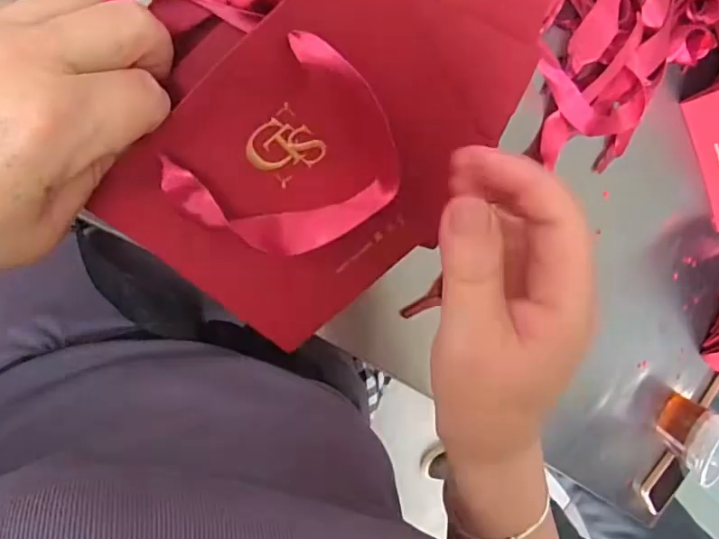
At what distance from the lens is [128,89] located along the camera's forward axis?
0.481 ft

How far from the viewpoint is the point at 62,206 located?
0.159 m

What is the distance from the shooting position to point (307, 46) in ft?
0.609

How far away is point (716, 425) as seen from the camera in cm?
43.7

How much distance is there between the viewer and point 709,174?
414 millimetres

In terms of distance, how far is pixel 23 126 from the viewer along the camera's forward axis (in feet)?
0.407

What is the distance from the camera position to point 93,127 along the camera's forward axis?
13.8cm
